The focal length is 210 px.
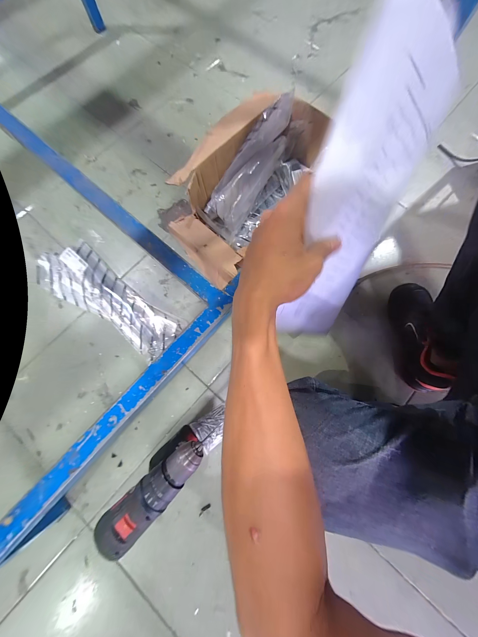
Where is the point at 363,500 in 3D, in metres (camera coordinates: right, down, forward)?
(0.110, 0.162, 0.185)

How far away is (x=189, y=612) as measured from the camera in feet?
1.391

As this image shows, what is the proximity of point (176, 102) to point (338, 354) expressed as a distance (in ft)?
3.280

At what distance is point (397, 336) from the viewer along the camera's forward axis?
517 millimetres

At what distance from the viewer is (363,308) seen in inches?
23.14

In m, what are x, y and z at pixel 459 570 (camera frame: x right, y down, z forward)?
(0.197, 0.225, 0.186)

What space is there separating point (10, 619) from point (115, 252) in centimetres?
84.0

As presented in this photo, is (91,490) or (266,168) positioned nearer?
(91,490)

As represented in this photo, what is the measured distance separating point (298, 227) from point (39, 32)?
4.642 ft

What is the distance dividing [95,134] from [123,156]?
0.145 metres

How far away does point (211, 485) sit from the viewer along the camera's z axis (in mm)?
500

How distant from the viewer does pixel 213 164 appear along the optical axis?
519mm

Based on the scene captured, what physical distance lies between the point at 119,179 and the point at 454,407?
3.191 feet

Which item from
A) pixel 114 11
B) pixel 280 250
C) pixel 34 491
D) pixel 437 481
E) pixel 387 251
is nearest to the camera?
pixel 280 250

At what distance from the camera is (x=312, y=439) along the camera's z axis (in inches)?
7.25

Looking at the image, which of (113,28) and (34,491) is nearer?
(34,491)

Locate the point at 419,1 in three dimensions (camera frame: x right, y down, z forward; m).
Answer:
(0.128, -0.226, 0.148)

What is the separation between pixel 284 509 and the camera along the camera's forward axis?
137mm

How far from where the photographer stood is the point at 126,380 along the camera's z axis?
0.537 meters

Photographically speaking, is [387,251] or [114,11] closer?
[387,251]

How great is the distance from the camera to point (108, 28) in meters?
0.813

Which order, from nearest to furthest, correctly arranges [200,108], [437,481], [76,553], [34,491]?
[437,481], [34,491], [76,553], [200,108]

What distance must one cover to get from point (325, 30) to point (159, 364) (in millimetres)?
1367
